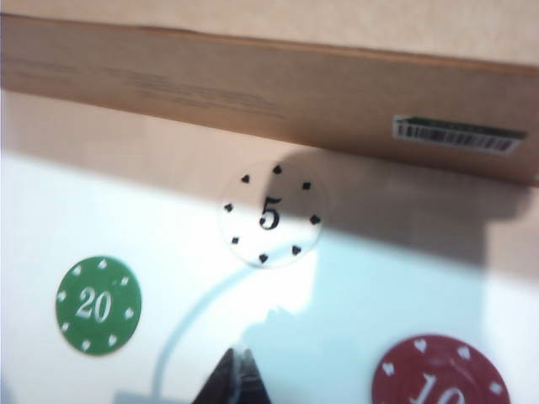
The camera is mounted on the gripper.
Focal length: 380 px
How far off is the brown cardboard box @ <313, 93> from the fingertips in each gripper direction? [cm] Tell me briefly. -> 1.7 centimeters right, 5.7 centimeters up and 2.7 centimeters forward in the gripper frame.
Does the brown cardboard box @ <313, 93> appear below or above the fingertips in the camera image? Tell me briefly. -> In the camera image, the brown cardboard box @ <313, 93> is above the fingertips.
